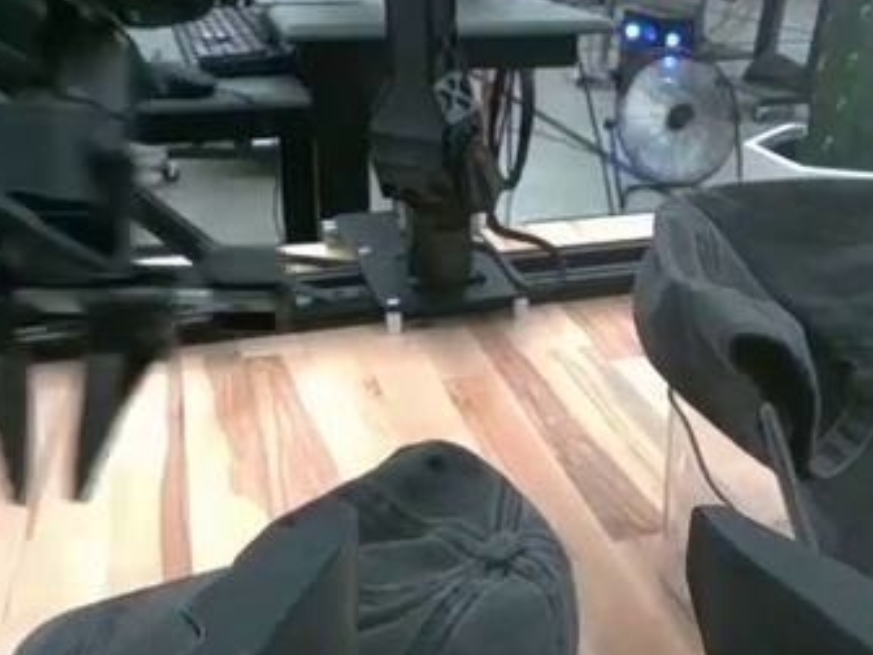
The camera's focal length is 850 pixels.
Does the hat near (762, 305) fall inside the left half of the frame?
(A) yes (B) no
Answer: B
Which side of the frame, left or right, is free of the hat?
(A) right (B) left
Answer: B
